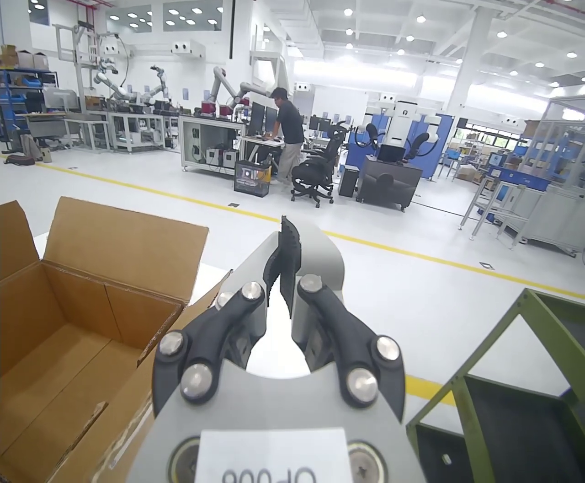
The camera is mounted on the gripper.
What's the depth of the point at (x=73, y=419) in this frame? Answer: 1ft
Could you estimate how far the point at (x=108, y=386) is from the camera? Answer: 1ft
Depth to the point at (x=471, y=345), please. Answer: 4ft
